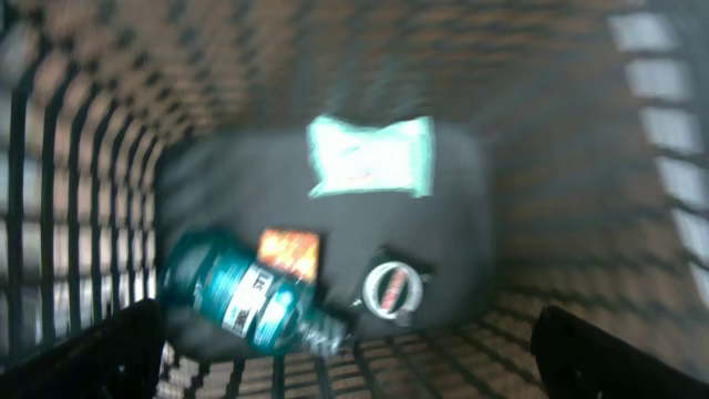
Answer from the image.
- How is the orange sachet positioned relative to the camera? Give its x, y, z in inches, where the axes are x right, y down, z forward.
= (-2.5, 2.1, 13.6)
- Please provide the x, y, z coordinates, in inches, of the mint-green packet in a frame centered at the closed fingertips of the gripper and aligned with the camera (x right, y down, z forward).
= (0.6, -3.1, 11.4)
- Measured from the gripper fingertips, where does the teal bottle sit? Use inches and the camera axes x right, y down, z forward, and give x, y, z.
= (-4.1, 1.9, 8.7)
